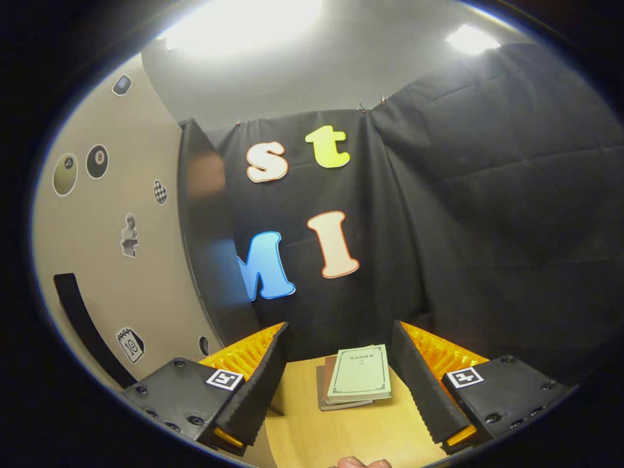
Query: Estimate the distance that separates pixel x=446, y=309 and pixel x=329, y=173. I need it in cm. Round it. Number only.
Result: 87
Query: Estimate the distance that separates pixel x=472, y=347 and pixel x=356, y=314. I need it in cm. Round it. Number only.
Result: 55
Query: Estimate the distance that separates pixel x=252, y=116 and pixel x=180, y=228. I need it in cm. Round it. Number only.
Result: 101
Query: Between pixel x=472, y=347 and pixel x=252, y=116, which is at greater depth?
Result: pixel x=252, y=116
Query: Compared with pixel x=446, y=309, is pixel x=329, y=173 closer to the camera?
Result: No.
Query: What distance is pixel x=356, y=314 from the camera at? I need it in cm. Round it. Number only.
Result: 86
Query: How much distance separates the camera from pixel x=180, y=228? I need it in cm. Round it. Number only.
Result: 35
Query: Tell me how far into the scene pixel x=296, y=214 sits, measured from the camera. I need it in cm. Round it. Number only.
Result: 92
